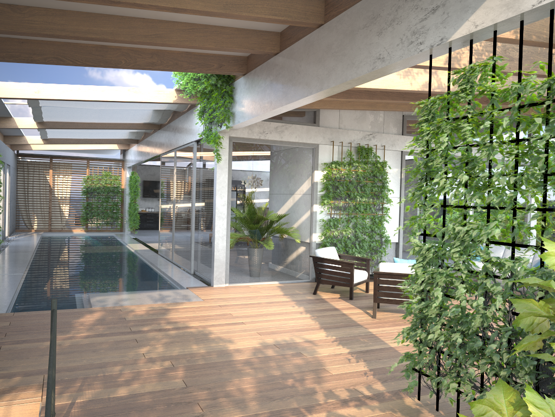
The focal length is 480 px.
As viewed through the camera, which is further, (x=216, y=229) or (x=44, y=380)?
(x=216, y=229)

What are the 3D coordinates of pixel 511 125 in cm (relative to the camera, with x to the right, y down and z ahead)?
(146, -52, 301)

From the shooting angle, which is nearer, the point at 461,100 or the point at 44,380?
the point at 461,100

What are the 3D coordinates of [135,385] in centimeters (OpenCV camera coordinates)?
(-117, 146, 395)

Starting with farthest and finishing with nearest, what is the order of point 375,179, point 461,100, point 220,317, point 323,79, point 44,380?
point 375,179 → point 220,317 → point 323,79 → point 44,380 → point 461,100

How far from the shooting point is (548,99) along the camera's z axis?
2773 mm

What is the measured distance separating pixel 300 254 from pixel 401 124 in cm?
352

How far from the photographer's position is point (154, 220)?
880 inches

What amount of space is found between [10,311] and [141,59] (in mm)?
3896

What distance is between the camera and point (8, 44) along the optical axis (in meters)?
5.88

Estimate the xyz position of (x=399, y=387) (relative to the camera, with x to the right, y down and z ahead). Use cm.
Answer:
(104, 152, 407)

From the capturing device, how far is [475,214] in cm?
326

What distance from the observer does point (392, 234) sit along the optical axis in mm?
10025

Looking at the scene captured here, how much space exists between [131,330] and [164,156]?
7.78 metres

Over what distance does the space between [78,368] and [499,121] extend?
3950 mm

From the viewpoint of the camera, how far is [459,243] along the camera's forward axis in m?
3.26

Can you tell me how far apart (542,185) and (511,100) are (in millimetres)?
626

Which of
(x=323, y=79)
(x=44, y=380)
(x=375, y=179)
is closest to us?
(x=44, y=380)

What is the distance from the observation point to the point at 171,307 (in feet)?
22.3

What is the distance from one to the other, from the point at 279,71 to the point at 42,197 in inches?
666

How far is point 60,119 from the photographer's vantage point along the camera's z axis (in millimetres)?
11513

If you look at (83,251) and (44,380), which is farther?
(83,251)

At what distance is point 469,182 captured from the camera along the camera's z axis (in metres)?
3.34
